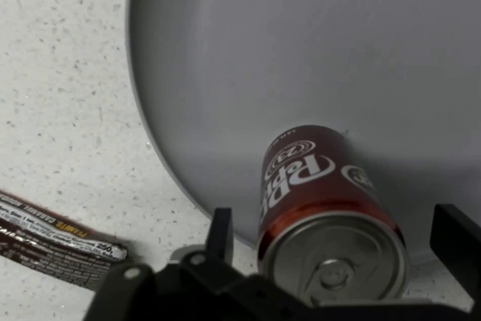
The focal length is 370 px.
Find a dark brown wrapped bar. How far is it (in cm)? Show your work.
Location: (26, 229)
Opposite edges: (17, 262), (40, 207)
Span in pixels = sqrt((40 - 17)^2 + (262 - 207)^2) = 60 px
Real span ≈ 3.6 cm
Depth = focal length * real span / span in pixels = 370 * 3.6 / 60 = 22.2 cm
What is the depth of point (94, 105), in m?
0.22
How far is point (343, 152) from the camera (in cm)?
18.6
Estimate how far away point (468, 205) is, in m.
0.24
